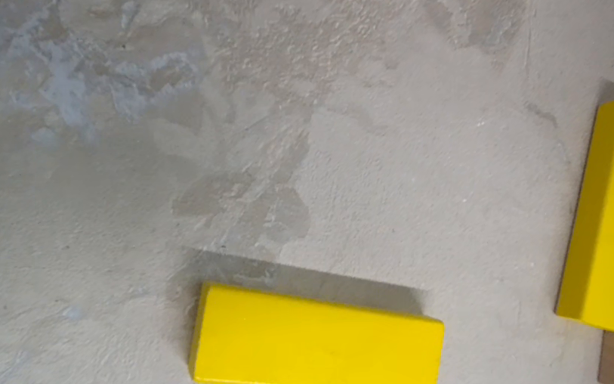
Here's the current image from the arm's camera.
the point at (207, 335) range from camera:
16.1 cm.
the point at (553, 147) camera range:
22.6 cm.
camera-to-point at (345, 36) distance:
19.9 cm.
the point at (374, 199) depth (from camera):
19.9 cm.
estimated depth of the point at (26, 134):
16.3 cm.
